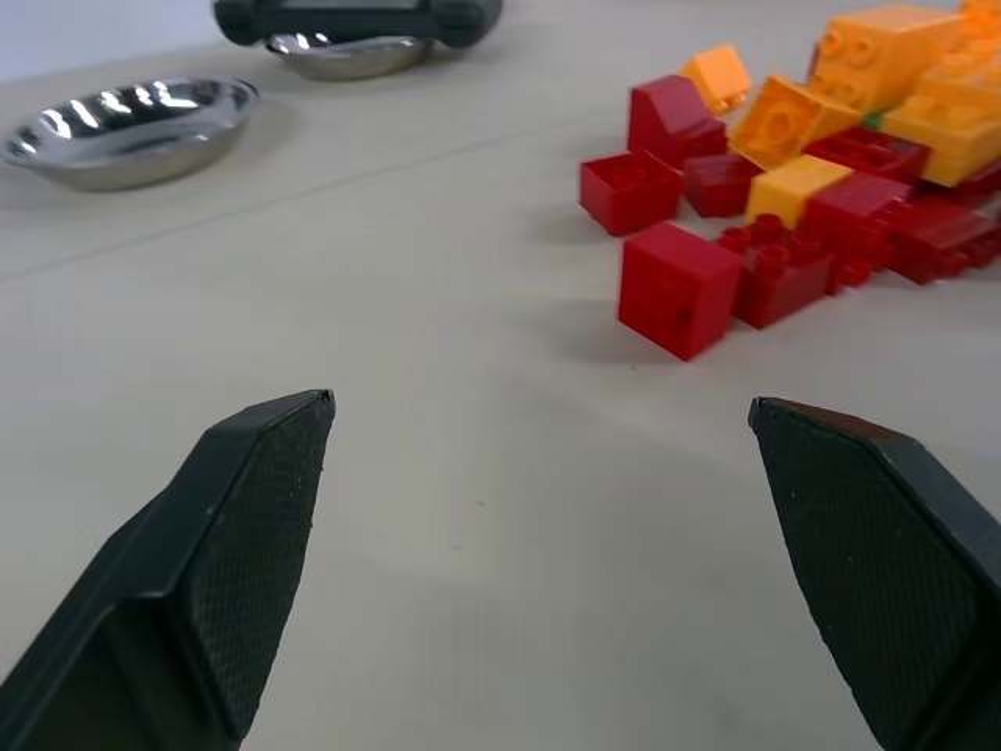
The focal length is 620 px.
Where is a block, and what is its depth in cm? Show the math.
Pixel: (679, 277)
Endpoints: (622, 266), (729, 315)
Apparent size = √((729 - 622)² + (315 - 266)²) = 118 px
True size ≈ 3.7 cm
Distance = focal length · true size / apparent size = 620 · 3.7 / 118 = 19.4 cm
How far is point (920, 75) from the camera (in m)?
0.247
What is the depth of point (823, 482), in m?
0.080
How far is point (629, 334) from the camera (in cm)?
20.7
